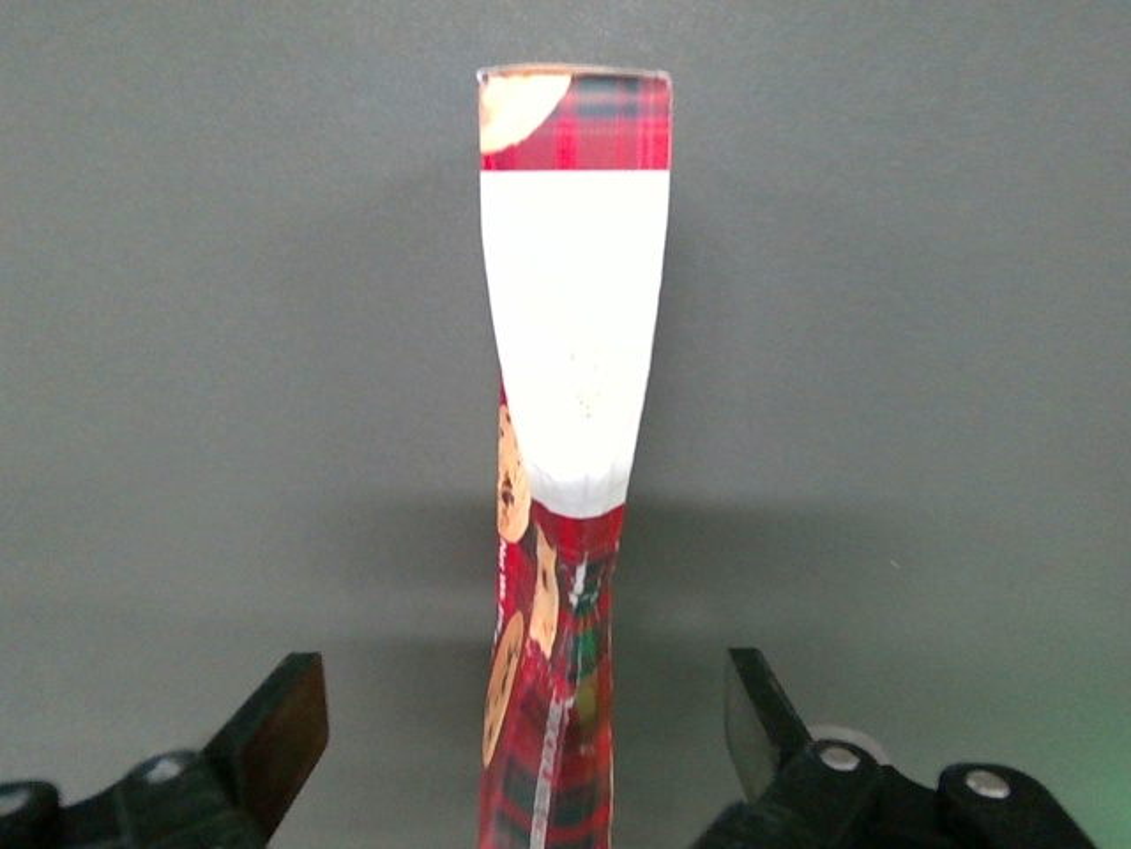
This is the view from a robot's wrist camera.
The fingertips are 9 centimetres off the tabletop.
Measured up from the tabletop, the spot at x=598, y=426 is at 9 centimetres.
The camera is 24 centimetres above the tabletop.
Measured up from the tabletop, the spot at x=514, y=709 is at 7 centimetres.
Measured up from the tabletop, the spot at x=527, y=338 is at 9 centimetres.
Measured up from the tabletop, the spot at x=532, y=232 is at 9 centimetres.
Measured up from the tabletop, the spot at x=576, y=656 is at 9 centimetres.
